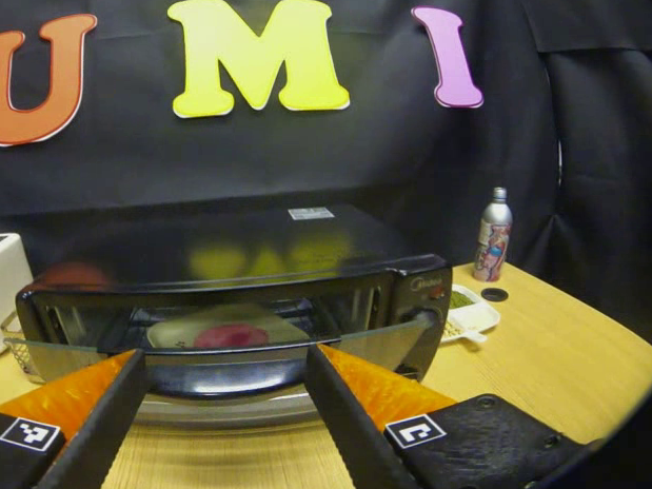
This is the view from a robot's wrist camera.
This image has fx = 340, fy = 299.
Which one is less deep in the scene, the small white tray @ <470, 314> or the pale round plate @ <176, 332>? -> That would be the pale round plate.
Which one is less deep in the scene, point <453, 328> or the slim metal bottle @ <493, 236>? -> That would be point <453, 328>.
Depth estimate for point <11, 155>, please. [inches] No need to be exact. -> It's 15 inches away.
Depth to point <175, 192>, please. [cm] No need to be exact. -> About 52 centimetres from the camera.
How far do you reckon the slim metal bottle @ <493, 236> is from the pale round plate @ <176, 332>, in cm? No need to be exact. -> Looks like 51 centimetres.
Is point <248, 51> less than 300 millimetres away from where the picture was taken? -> no
